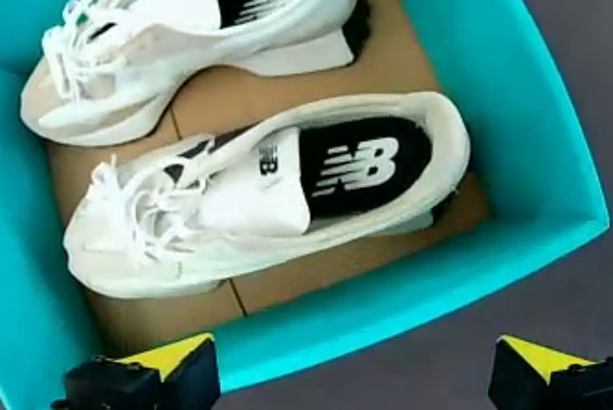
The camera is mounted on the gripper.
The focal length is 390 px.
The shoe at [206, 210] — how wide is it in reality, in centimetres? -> 6.9 cm
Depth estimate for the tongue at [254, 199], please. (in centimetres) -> 18.3 cm
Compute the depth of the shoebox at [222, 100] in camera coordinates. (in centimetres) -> 28.5 cm
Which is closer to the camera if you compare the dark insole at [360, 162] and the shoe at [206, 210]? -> the shoe
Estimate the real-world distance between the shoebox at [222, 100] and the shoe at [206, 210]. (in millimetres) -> 133 mm
